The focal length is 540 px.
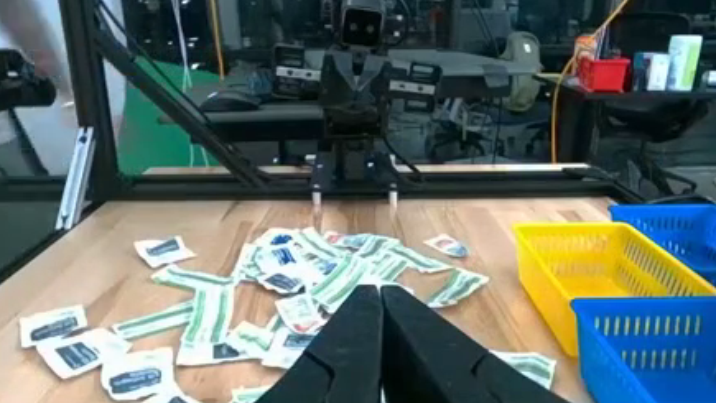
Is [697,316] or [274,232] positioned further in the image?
[274,232]

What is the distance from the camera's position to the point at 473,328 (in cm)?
44.7

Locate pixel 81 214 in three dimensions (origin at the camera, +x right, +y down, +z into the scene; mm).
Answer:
(-371, 18, 695)

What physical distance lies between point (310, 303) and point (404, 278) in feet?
0.345

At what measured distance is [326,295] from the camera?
48.1 centimetres

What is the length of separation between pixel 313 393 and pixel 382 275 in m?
0.470

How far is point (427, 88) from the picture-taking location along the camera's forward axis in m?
0.588

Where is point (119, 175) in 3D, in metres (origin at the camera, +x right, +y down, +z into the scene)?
(-0.347, -0.038, 0.757)

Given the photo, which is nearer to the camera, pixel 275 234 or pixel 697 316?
pixel 697 316

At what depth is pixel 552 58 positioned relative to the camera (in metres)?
3.669

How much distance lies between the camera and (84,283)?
0.509 m

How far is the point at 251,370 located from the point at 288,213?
0.341m

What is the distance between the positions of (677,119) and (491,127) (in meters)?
0.989

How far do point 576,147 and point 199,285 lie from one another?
274.5cm

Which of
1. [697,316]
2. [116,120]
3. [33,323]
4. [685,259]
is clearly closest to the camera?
[697,316]

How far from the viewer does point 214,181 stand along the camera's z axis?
2.603 feet

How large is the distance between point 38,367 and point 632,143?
3342mm

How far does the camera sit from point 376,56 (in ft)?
1.837

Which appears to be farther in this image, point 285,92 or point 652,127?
point 652,127

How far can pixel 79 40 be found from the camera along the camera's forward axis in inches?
26.41

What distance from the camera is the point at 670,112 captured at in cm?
289.9

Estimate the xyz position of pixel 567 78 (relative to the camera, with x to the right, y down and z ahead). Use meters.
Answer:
(1.013, -0.599, 2.642)

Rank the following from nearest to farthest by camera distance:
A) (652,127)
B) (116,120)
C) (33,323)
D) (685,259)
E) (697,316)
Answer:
(697,316), (33,323), (685,259), (116,120), (652,127)
